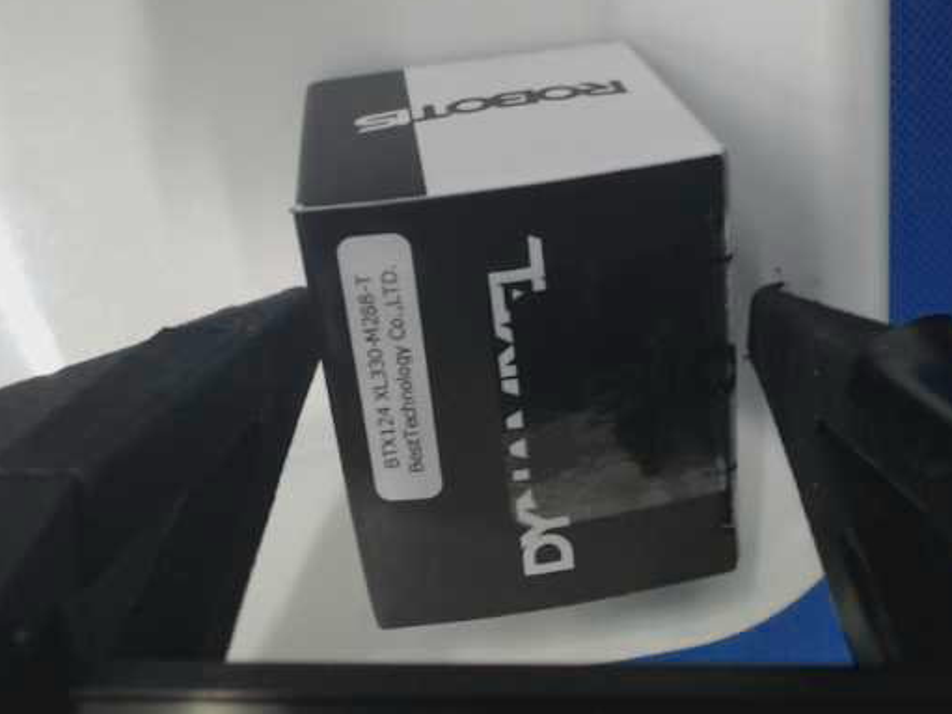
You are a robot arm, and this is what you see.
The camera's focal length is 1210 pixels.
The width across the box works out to 45mm.
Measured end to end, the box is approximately 76mm.
